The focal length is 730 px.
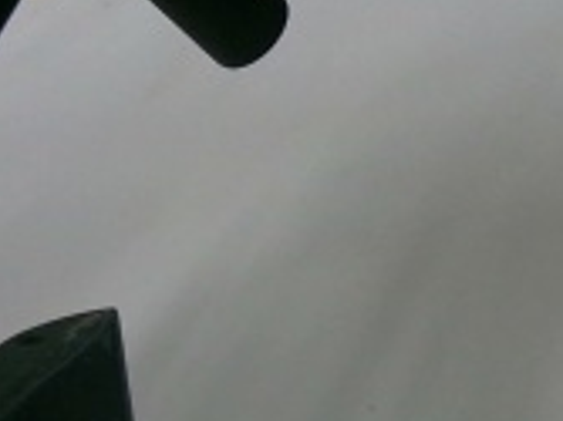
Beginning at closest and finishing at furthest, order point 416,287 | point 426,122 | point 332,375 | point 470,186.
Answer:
point 332,375
point 416,287
point 470,186
point 426,122

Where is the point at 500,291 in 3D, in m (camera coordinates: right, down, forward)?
(0.077, 0.028, 0.248)

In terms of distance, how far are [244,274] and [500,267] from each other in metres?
0.09

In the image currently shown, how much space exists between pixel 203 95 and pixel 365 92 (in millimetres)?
78

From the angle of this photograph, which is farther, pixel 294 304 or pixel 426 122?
pixel 426 122

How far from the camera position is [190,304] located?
0.875 ft

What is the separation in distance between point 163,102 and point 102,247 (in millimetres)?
102

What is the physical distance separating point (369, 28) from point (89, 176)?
17.0 cm

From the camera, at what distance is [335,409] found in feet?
0.73

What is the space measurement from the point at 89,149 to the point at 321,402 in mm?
179

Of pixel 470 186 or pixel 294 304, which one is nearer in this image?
pixel 294 304

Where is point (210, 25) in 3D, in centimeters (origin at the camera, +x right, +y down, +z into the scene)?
(-1.5, -4.3, 18.1)

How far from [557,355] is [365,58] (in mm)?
207

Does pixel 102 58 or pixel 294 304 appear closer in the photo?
pixel 294 304

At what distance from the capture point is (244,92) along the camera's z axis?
0.37m

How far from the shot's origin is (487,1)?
413 mm

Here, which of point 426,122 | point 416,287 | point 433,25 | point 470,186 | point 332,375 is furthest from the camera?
point 433,25

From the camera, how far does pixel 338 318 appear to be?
0.25 metres

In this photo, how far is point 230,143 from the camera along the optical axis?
340 millimetres

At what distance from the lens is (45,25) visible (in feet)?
1.48

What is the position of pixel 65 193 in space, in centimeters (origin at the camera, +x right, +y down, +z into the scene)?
(-8.6, -0.6, 32.6)

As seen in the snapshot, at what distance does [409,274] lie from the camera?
262 millimetres

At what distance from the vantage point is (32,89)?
398mm
